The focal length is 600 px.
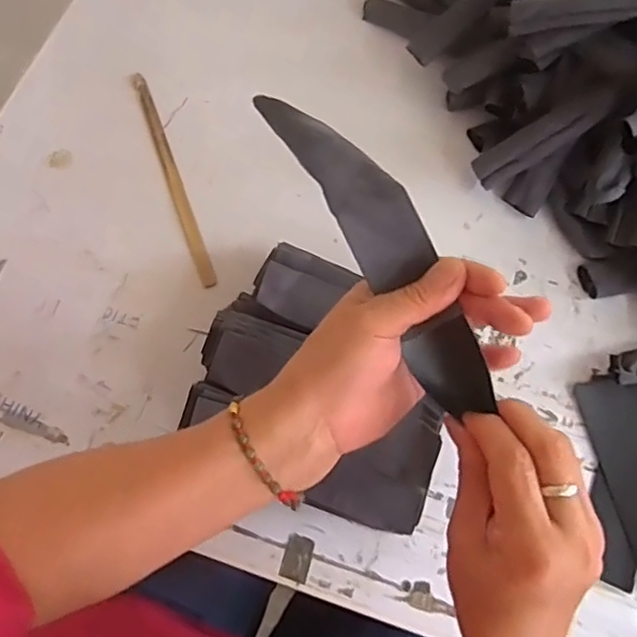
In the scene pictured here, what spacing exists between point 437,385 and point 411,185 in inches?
13.18

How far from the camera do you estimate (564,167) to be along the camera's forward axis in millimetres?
620

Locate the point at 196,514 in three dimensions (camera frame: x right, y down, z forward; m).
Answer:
(-0.066, 0.103, 0.337)

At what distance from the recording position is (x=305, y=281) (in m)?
0.535

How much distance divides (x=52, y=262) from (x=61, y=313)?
0.053 meters

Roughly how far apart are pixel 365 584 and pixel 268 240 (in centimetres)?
30.7

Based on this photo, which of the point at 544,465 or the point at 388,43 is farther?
the point at 388,43

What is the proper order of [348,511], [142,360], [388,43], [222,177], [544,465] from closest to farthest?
[544,465], [348,511], [142,360], [222,177], [388,43]

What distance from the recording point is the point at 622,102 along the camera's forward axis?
578 millimetres

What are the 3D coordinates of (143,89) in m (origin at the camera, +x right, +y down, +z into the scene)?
(-0.197, -0.258, 0.639)

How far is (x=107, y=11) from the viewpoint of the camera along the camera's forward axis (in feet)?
2.168

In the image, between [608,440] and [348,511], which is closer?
[348,511]

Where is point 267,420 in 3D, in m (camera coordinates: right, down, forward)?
(-0.029, 0.053, 0.336)

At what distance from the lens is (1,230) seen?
57.1 centimetres

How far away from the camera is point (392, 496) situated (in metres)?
0.480

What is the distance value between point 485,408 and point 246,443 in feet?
0.424

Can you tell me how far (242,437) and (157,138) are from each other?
0.411m

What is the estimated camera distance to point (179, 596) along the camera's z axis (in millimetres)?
551

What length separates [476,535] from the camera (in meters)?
0.327

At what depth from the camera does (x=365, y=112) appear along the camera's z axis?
636 millimetres

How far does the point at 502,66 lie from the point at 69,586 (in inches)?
23.50

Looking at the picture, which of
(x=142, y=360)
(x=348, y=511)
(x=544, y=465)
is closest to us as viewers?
(x=544, y=465)
